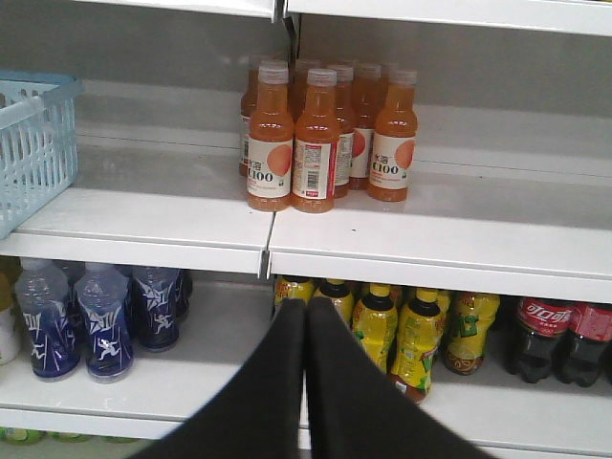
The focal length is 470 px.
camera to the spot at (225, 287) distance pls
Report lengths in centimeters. Approximately 100.9 centimeters
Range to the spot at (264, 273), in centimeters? Approximately 58.7 centimeters
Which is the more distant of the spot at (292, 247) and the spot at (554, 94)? The spot at (554, 94)
